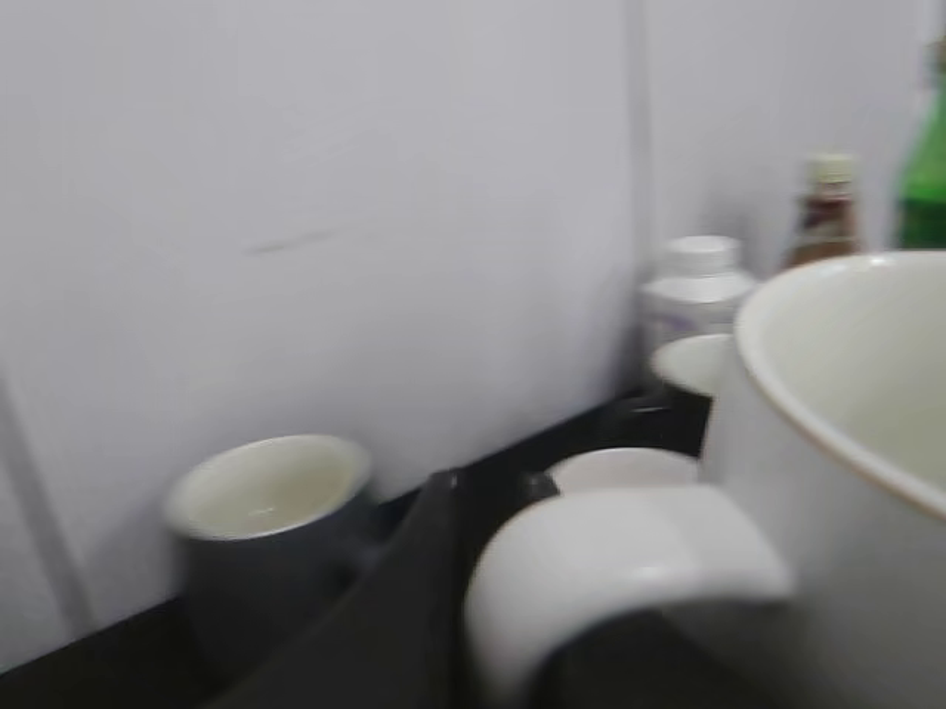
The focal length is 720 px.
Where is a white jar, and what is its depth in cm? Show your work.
Pixel: (701, 287)
Edges: (645, 300), (748, 274)
Apparent size = √((748 - 645)² + (300 - 274)²) = 106 px
True size ≈ 6.2 cm
Distance from the camera = focal length · true size / apparent size = 720 · 6.2 / 106 = 42.1 cm
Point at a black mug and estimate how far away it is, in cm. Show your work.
Pixel: (263, 539)
Edges: (183, 573), (368, 534)
Apparent size = √((368 - 183)² + (573 - 534)²) = 189 px
True size ≈ 7.2 cm
Distance from the camera = focal length · true size / apparent size = 720 · 7.2 / 189 = 27.4 cm
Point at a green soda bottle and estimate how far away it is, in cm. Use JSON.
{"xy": [924, 180], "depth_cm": 36.1}
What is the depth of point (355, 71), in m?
0.346
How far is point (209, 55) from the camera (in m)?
0.308
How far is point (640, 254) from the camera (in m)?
0.485
